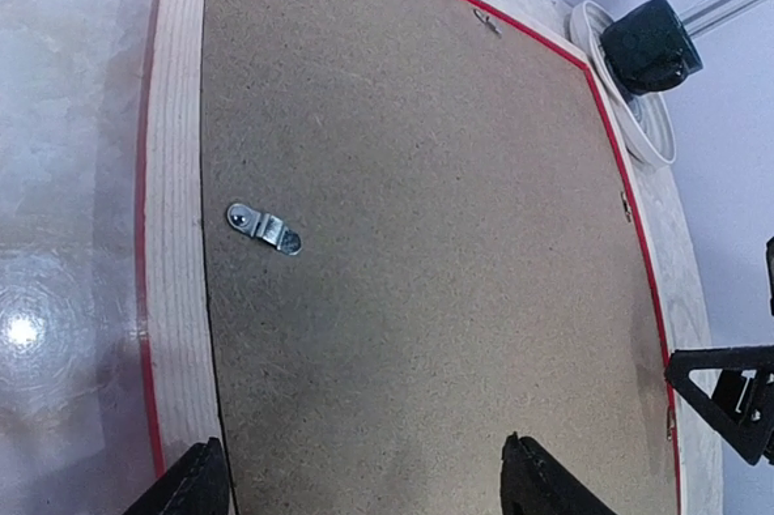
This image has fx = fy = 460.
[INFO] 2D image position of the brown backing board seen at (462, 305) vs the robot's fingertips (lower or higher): higher
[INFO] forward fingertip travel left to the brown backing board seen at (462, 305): 3 in
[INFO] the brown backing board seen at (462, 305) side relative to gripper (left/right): right
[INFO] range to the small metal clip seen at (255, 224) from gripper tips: 3 in
